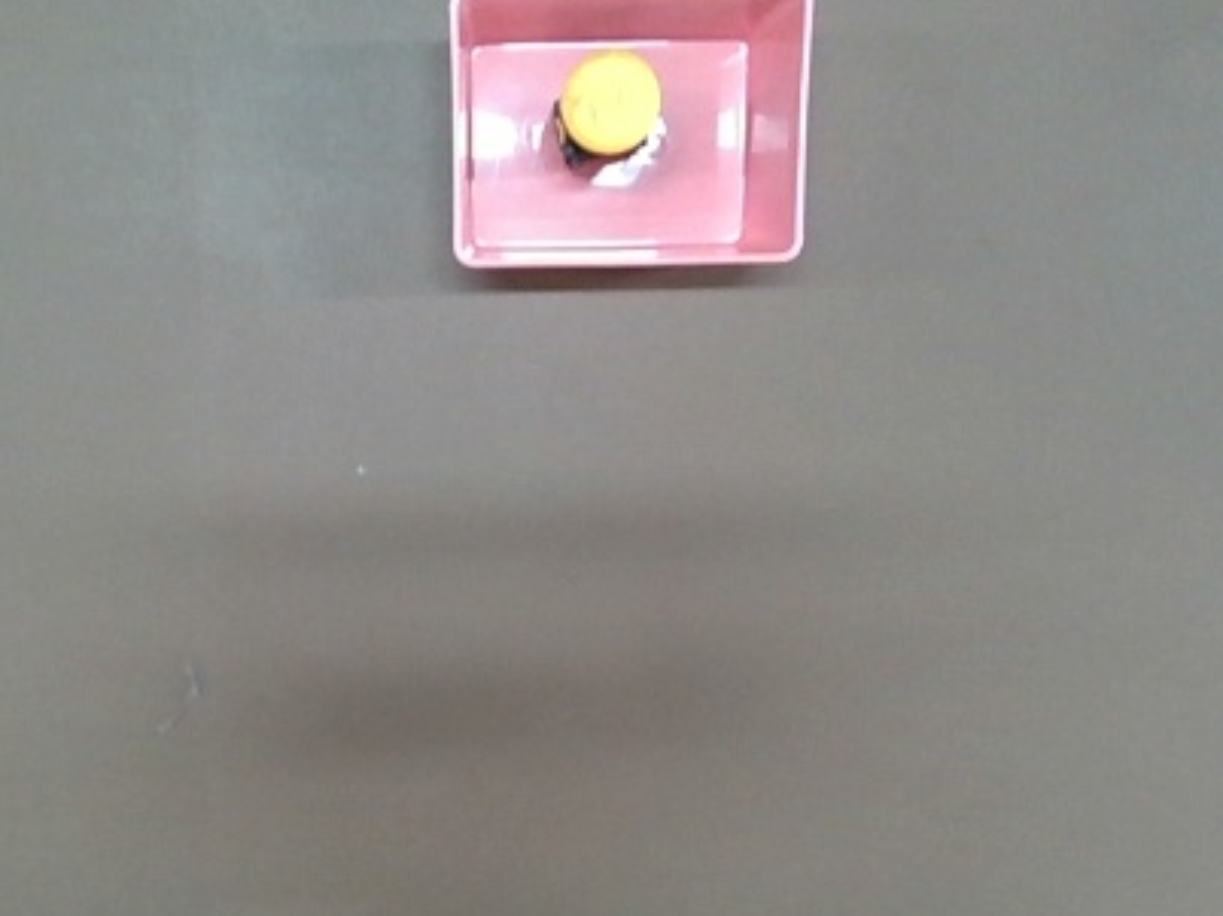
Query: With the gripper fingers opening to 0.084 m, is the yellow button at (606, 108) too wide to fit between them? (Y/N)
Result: N
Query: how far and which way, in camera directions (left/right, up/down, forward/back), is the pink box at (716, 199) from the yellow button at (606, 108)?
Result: Right: 0.063 m, down: 0.009 m and forward: 0.086 m
